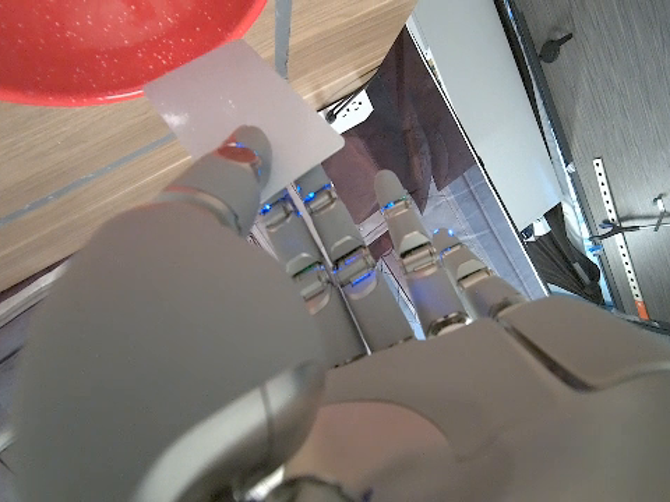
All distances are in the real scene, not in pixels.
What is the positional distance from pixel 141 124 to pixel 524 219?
1850mm

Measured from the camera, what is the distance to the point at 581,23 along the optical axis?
4.177 ft

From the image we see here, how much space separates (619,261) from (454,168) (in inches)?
61.16

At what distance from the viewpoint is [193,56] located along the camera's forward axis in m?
0.218

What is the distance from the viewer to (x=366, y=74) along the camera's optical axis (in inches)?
24.22

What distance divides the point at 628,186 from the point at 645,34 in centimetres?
60.5

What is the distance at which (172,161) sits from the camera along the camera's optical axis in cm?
50.1

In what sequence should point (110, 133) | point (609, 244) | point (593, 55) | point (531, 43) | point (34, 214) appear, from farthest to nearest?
1. point (609, 244)
2. point (531, 43)
3. point (593, 55)
4. point (34, 214)
5. point (110, 133)

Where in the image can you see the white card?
(240, 103)

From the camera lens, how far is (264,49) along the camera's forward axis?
1.160 feet

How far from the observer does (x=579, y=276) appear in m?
1.905

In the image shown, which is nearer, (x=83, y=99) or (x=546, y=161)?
(x=83, y=99)

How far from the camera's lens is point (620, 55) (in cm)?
120.0

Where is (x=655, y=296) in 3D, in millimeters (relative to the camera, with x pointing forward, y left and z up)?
(1544, -1715, -224)

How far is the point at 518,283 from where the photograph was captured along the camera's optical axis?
83.9 cm

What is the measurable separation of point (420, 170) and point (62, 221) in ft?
2.297

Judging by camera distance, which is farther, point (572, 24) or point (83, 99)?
point (572, 24)

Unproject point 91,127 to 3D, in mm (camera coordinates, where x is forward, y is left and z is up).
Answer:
(321, 235, 109)
